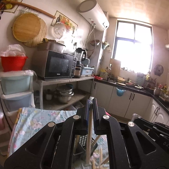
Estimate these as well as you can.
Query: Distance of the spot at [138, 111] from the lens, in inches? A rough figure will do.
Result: 50 inches, roughly.
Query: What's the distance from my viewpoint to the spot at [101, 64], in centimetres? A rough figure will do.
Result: It's about 207 centimetres away.
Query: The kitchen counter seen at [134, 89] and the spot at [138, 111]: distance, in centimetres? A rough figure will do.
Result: The distance is about 49 centimetres.
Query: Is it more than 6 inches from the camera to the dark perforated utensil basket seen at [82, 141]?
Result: Yes.
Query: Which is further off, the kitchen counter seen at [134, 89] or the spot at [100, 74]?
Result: The spot at [100, 74] is the farther one.
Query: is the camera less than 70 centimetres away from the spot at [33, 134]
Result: Yes.
